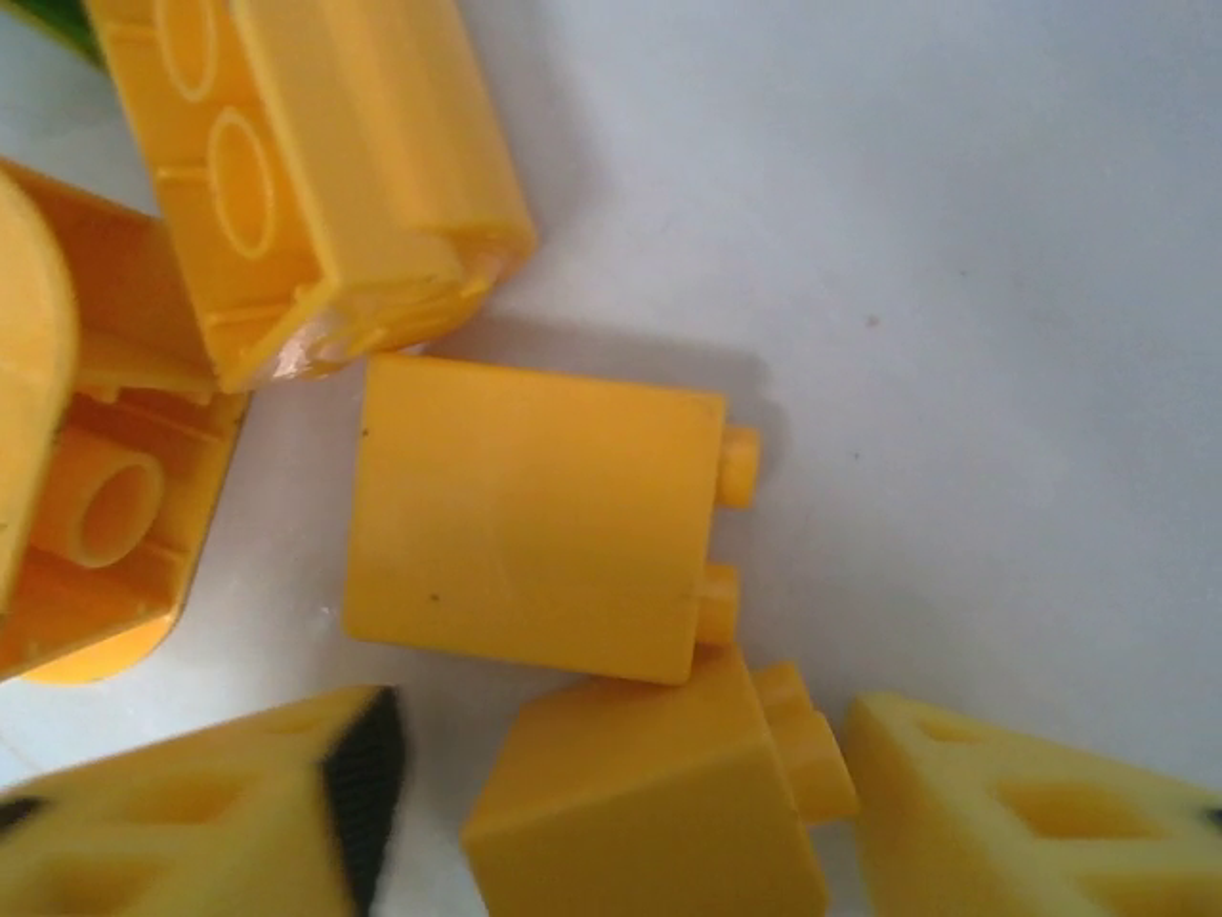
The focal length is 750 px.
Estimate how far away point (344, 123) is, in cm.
6.1
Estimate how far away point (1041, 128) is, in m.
0.089
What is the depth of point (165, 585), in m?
0.092
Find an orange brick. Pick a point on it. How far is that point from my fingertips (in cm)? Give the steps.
Where the fingertips would meet: pixel (618, 727), depth ≈ 9.4 cm
Orange brick: pixel (631, 803), depth ≈ 6.5 cm
Forward = object depth − fingertip depth = 6.5 − 9.4 = -2.9 cm
Right of the fingertips ≈ 0.1 cm
Down from the fingertips ≈ -0.4 cm
Total distance = √(forward² + right² + down²) = √((-2.9)² + 0.1² + (-0.4)²) = 2.9 cm
